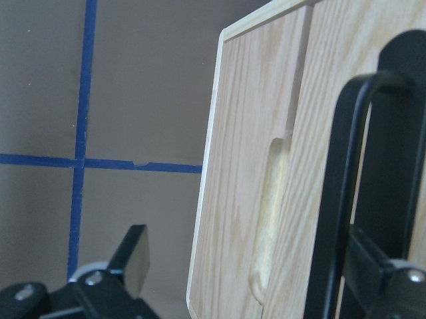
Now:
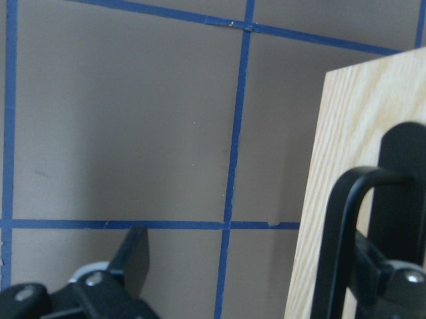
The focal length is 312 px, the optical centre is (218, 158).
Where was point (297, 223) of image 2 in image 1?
[172, 164]
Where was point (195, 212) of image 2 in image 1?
[35, 144]
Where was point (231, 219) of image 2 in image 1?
[85, 156]
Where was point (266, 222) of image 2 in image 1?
[131, 162]
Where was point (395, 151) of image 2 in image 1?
moved
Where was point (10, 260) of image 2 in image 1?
out of view
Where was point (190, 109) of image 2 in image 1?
[22, 13]
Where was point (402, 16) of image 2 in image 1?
out of view
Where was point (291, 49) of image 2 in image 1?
out of view
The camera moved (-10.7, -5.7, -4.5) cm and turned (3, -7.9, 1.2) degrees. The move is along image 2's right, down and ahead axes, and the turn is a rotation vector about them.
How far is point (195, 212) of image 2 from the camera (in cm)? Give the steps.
In image 1: (35, 144)
Lens distortion: small
Corrected for the turn = (35, 144) rotated by (-3, 7.9, -1.2) degrees = (89, 164)
Parallax in x = 89 − 195 = -106 px
Pixels from centre = 89 − 218 = -129 px
Depth = (focal length × move right − pixels from centre × move ahead) / parallax = (312 × (-10.7) − (-129) × (-4.5)) / (-106) = (-3338.4 − 580.5) / (-106) = -3918.9 / (-106) = 37.0 cm
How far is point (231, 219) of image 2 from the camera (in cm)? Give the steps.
In image 1: (85, 156)
Lens distortion: small
Corrected for the turn = (85, 156) rotated by (-3, 7.9, -1.2) degrees = (133, 174)
Parallax in x = 133 − 231 = -98 px
Pixels from centre = 133 − 218 = -85 px
Depth = (focal length × move right − pixels from centre × move ahead) / parallax = (312 × (-10.7) − (-85) × (-4.5)) / (-98) = (-3338.4 − 382.5) / (-98) = -3720.9 / (-98) = 38.0 cm
